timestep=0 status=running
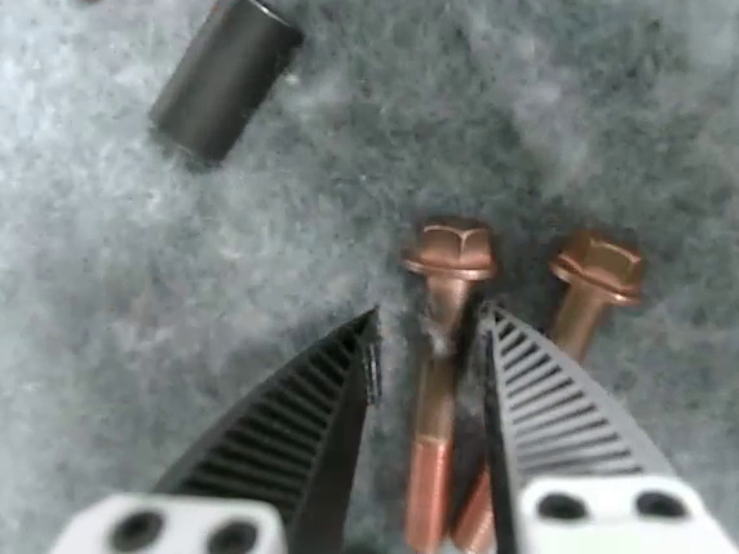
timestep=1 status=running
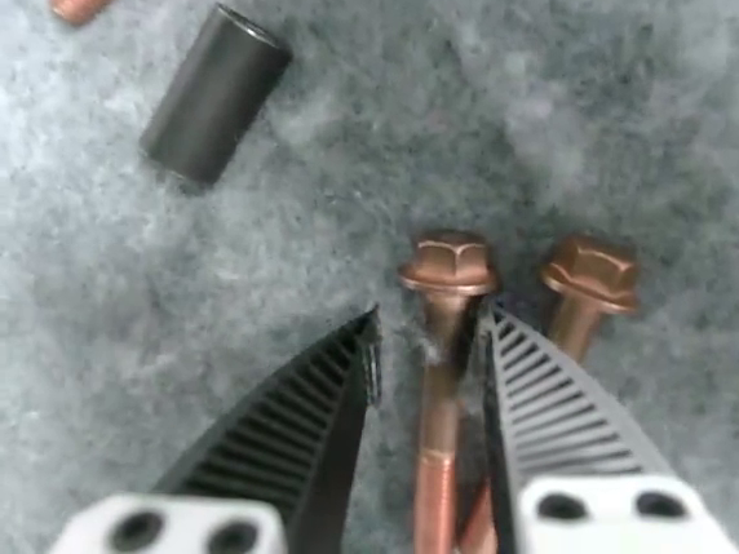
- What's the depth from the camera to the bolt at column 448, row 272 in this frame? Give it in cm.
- About 11.2 cm
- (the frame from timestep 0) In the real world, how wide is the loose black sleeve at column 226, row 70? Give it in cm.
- About 1.9 cm
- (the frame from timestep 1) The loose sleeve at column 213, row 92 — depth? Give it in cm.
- About 11.7 cm
